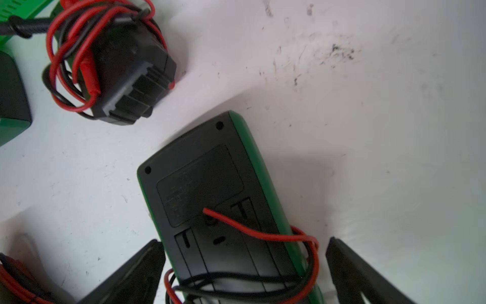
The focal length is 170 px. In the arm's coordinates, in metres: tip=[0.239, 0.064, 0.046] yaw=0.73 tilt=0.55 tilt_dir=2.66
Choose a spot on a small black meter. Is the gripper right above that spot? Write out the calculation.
Small black meter: pixel (126, 73)
Going straight down, the gripper lands at: (247, 240)
Gap right in the image ≈ -0.079 m
Gap up in the image ≈ 0.098 m
Image right, in the arm's axes = (cos(yaw), sin(yaw)) = (cos(0.73), sin(0.73)) = (0.745, 0.667)
Image up, in the arm's axes = (-sin(yaw), cos(yaw)) = (-0.667, 0.745)
Move = gap right · image right + gap up · image up = -0.079 · (0.745, 0.667) + 0.098 · (-0.667, 0.745) = (-0.124, 0.020) m
Target = tip + move = (0.239, 0.064) + (-0.124, 0.020) = (0.115, 0.084) m
Distance to move = √((-0.124)² + 0.020²) = 0.126 m
Lined up (within 0.02 m)? 0.126 ≥ 0.02, so no
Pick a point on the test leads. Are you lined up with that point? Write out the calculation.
Test leads: pixel (289, 238)
Going straight down, the gripper lands at: (247, 240)
Gap right in the image ≈ 0.025 m
Gap up in the image ≈ 0.003 m
Image right, in the arm's axes = (cos(yaw), sin(yaw)) = (cos(0.73), sin(0.73)) = (0.745, 0.667)
Image up, in the arm's axes = (-sin(yaw), cos(yaw)) = (-0.667, 0.745)
Move = gap right · image right + gap up · image up = 0.025 · (0.745, 0.667) + 0.003 · (-0.667, 0.745) = (0.017, 0.019) m
Target = tip + move = (0.239, 0.064) + (0.017, 0.019) = (0.256, 0.083) m
Distance to move = √(0.017² + 0.019²) = 0.025 m
Lined up (within 0.02 m)? 0.025 ≥ 0.02, so no
